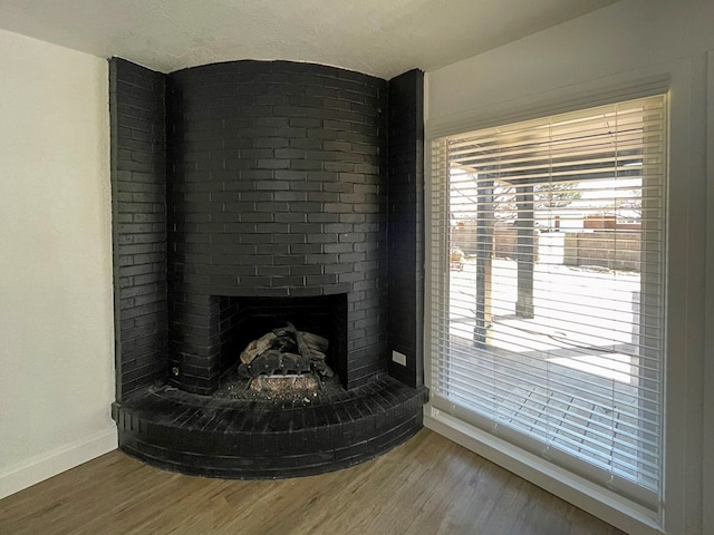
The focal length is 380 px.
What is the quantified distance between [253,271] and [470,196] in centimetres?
140

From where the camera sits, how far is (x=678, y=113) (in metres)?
1.51

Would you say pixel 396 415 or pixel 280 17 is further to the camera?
pixel 396 415

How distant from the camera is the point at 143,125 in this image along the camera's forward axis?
2.37 metres

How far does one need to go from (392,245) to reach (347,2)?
144 centimetres

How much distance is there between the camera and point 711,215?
1450mm

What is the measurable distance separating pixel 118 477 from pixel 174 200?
1635 millimetres

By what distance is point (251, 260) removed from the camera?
2.33 meters

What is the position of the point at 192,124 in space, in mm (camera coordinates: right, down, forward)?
(-1021, -890, 2352)

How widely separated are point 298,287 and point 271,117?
1.03 m

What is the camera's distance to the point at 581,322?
1.85 meters

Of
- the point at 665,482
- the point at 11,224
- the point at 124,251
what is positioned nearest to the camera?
the point at 665,482

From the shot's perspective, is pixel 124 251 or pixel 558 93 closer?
pixel 558 93

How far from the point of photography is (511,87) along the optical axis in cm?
204

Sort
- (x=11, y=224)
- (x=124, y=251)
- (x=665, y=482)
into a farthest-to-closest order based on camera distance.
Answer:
(x=124, y=251) > (x=11, y=224) > (x=665, y=482)

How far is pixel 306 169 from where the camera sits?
2.33 m

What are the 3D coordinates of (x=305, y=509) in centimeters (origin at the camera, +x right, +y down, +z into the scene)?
(-25, 117, 183)

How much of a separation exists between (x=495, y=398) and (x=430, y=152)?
157 centimetres

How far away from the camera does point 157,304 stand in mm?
2508

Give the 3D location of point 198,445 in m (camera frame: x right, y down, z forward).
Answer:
(-0.88, 0.98, 2.09)

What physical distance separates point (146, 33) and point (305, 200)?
1.16 metres

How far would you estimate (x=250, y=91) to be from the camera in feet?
7.39

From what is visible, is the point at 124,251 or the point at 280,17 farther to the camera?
the point at 124,251
